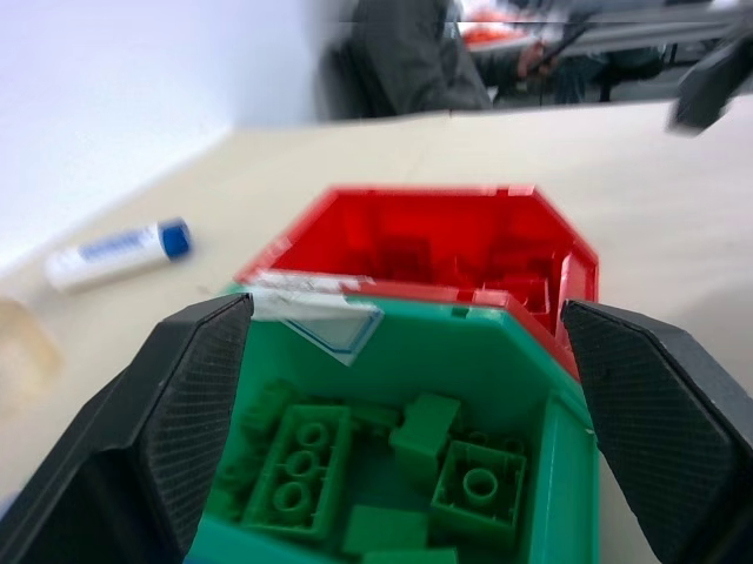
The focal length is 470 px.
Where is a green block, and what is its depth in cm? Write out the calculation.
Pixel: (378, 529)
Edge pixels: (346, 530), (427, 530)
Size in the image = 427 - 346 = 81 px
Physical size: about 3.2 cm
Depth = focal length * physical size / size in the image = 470 * 3.2 / 81 = 18.6 cm
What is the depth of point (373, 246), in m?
0.321
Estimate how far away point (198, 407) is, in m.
0.072
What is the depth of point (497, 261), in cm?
27.7
